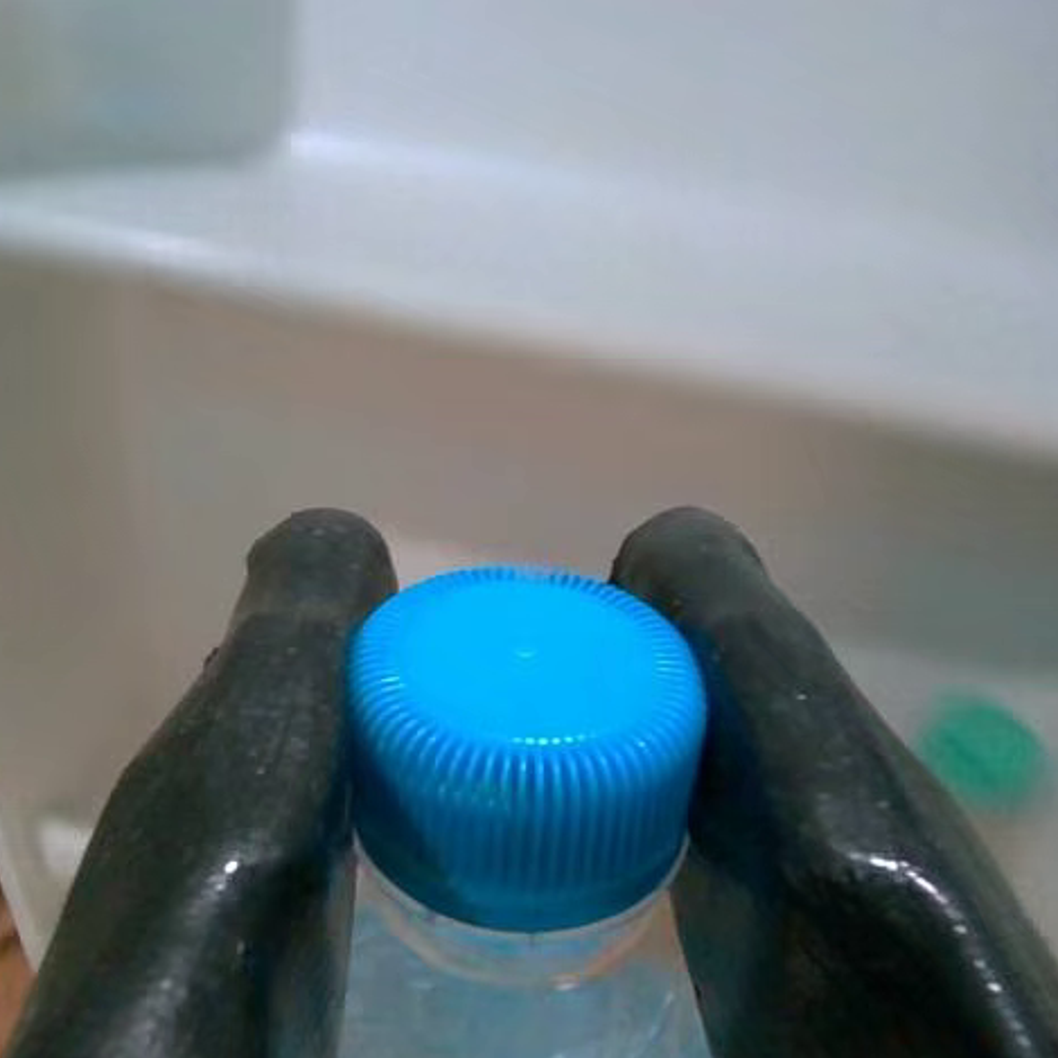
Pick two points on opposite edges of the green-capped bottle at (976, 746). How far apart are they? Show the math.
Real size ≈ 3.5 cm
Opposite edges: (934, 704), (1031, 801)
Apparent size = sqrt((1031 - 934)^2 + (801 - 704)^2) = 137 px
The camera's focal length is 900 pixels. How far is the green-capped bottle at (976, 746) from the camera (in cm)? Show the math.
Depth = focal length * real size / apparent size = 900 * 3.5 / 137 = 23.0 cm
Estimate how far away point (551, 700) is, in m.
0.07
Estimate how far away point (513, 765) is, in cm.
6.3
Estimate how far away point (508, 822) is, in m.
0.06
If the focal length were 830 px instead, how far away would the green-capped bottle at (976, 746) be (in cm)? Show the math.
Depth = focal length * real size / apparent size = 830 * 3.5 / 137 = 21.2 cm
